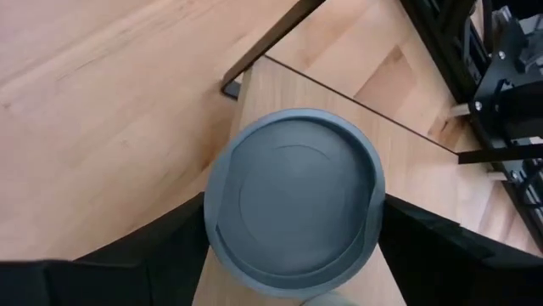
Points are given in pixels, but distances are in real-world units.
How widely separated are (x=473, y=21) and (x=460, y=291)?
414 millimetres

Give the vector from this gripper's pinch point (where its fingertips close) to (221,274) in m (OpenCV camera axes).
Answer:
(-0.032, 0.034, 0.012)

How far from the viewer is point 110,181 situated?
0.143m

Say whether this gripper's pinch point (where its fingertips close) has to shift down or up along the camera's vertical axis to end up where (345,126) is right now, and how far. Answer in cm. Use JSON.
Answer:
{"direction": "up", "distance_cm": 2.9}

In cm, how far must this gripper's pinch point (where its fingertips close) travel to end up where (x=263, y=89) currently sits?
6.3

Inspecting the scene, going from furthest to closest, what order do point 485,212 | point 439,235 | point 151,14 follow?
point 485,212, point 151,14, point 439,235

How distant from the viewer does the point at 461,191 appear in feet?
1.016

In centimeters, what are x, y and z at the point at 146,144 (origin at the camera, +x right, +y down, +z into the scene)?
(-7.0, -0.6, 15.4)

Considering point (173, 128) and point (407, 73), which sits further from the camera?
point (407, 73)

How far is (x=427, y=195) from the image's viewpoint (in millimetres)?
202

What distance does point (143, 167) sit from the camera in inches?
5.99

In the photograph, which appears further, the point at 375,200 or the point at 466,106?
the point at 466,106

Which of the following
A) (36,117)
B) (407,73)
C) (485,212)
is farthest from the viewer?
(485,212)

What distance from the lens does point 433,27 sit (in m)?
0.300

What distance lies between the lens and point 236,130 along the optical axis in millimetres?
136

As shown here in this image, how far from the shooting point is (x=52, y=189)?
0.131m

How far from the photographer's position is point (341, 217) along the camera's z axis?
0.103 metres

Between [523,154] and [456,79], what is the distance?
0.149m

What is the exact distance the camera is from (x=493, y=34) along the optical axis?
0.363 meters

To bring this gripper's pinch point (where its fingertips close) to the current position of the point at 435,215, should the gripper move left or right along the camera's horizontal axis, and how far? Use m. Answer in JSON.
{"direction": "right", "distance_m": 0.039}

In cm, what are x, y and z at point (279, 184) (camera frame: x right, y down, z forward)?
(0.3, 1.1, 10.1)

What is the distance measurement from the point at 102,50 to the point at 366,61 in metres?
0.210

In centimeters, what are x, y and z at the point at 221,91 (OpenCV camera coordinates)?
(-3.2, -4.2, 18.0)

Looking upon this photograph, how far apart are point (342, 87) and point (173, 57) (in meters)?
0.138

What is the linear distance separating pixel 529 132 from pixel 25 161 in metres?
0.446

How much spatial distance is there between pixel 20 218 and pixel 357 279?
17.4 cm
